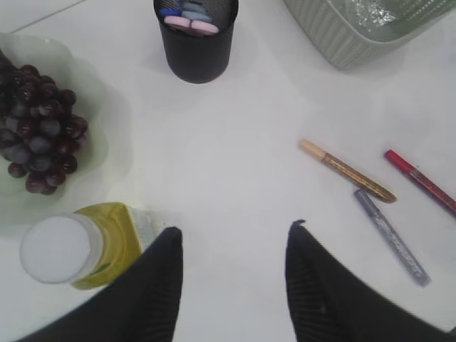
> What's the sideways correction so the jaws line up with the bottle at 86,247? (Unit: cm) Tell me briefly.
Looks like 8.1 cm left.
> What's the sideways correction so the jaws line up with the silver colored glue pen? (Unit: cm) Tell me briefly.
Looks like 17.8 cm right.
> What's the sideways correction so the jaws line up with the pen holder at 198,60? (Unit: cm) Tell me briefly.
Looks like 3.6 cm left.
> If the end effector travels 9 cm straight along where it's pointed, does it stop short of the bottle at 86,247? Reply YES or NO.
NO
> The pen holder at 198,60: how far above or below the gripper axis, as the wrist camera sees it? (Unit: cm) Answer in a sentence.
Shift 3.7 cm up to line up.
> how far till the fingertips are even with the pen holder at 198,60
(Unit: cm) Tell me briefly.
28.8 cm in the pointing direction.
